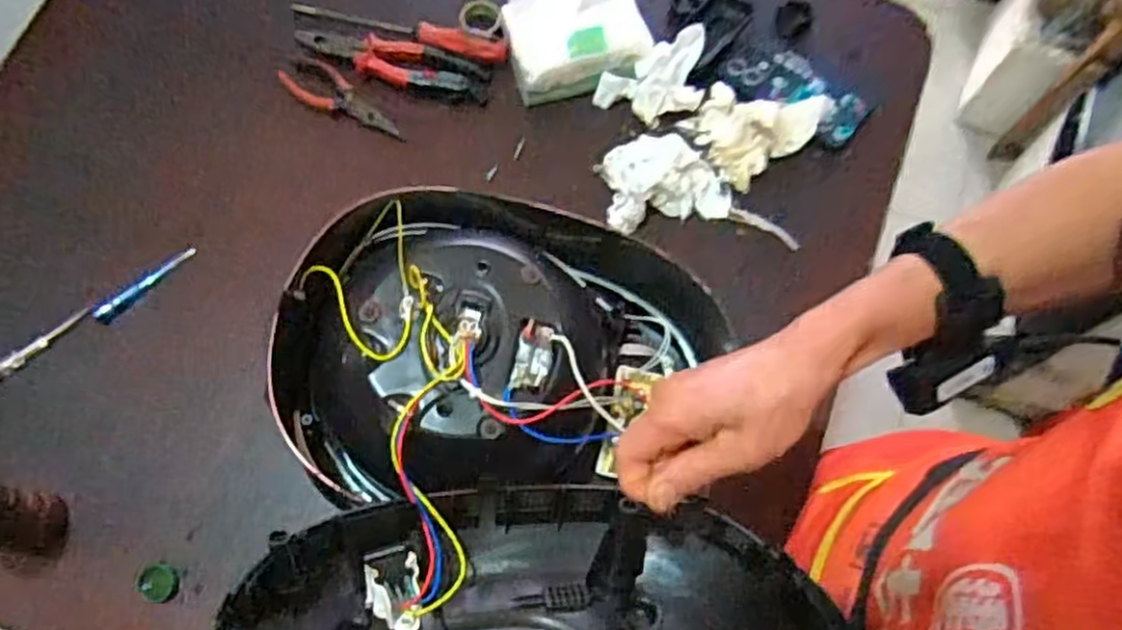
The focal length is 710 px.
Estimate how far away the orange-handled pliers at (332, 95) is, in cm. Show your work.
Opposite edges: (276, 73), (403, 136)
Actual span across the view ≈ 15.1 cm
Span in the image = √((403 − 276)² + (136 − 73)²) = 142 px
Depth = focal length × actual span ÷ span in the image = 710 × 15.1 ÷ 142 = 75.5 cm
